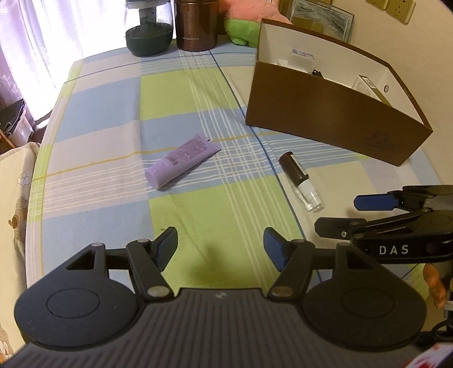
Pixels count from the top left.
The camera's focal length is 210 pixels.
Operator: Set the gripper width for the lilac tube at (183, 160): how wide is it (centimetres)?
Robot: 3.2 cm
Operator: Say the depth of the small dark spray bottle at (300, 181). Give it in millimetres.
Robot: 267 mm
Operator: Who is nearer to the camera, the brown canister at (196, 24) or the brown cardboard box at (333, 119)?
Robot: the brown cardboard box
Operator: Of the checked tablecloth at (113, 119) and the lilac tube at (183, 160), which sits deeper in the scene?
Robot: the checked tablecloth
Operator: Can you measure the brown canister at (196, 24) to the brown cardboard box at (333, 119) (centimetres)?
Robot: 37.9 cm
